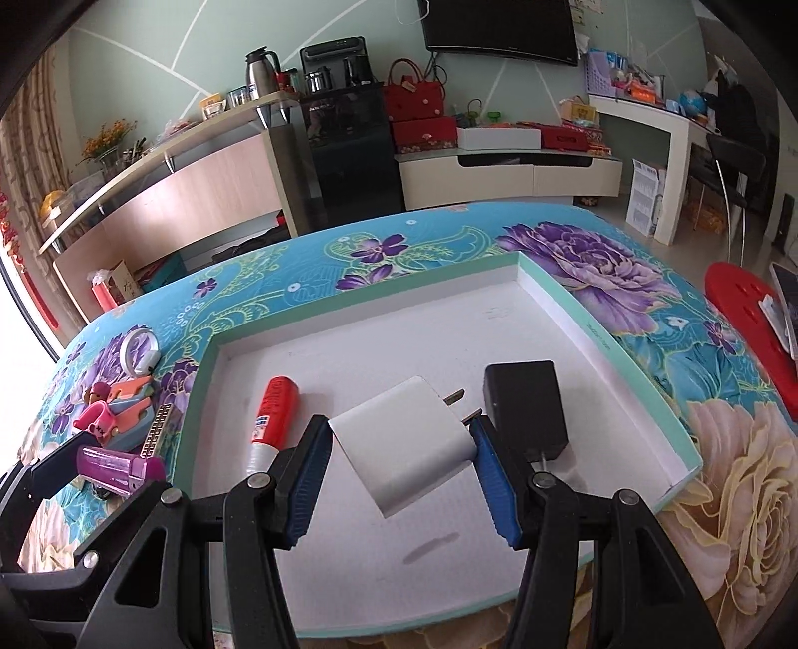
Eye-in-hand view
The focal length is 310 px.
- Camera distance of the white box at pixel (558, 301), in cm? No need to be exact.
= 22
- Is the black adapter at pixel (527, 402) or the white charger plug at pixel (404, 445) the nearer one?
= white charger plug
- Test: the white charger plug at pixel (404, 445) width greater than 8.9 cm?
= no
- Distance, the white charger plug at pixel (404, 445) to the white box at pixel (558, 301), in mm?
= 185
